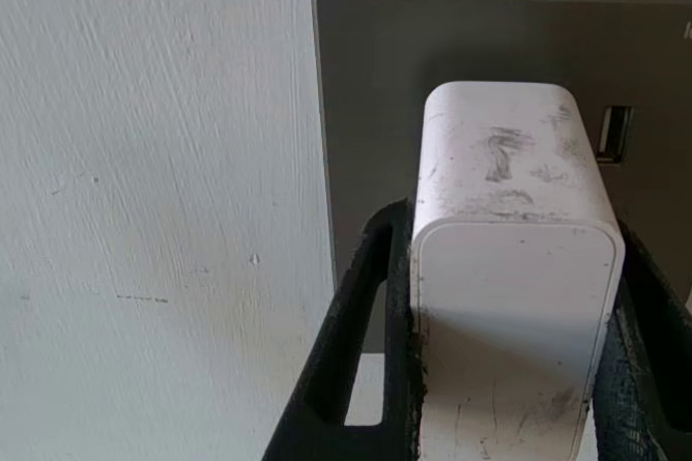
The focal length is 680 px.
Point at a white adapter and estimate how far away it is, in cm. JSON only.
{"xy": [514, 236], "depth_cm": 9.5}
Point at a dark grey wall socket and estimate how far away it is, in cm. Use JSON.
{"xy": [652, 55], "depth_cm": 13.7}
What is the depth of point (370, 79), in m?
0.136
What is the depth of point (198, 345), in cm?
18.5
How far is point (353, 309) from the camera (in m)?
0.102
